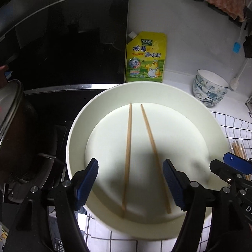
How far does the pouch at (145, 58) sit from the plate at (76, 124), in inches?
It comes to 11.3 in.
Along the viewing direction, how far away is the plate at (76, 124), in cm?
That's 18.1 cm.
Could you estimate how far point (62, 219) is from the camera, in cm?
I'd say 4.1 cm.
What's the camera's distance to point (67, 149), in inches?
Depth: 6.0 in.
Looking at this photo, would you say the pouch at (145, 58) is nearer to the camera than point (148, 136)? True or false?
false
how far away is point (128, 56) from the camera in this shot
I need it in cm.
I'd say 31.8 cm.
